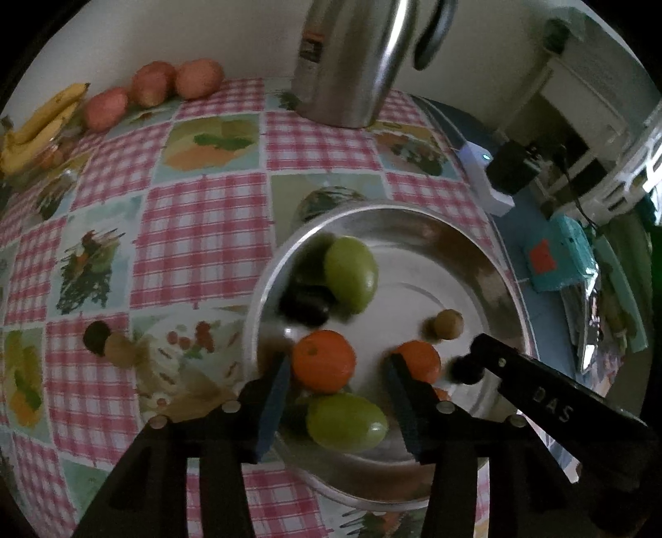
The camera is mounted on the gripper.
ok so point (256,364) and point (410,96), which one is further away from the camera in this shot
point (410,96)
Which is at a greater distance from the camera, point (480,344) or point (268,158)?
point (268,158)
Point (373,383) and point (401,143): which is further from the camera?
point (401,143)
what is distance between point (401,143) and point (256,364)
roughly 304 millimetres
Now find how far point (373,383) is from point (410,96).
roughly 478 millimetres
